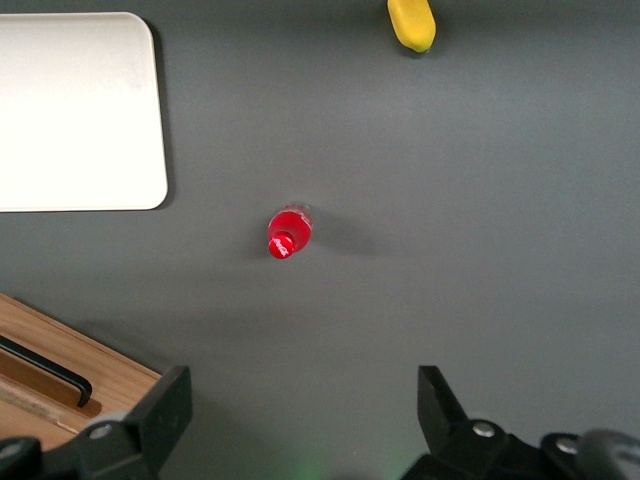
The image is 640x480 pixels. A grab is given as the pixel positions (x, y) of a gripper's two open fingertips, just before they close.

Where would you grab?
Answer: [[266, 225], [307, 247]]

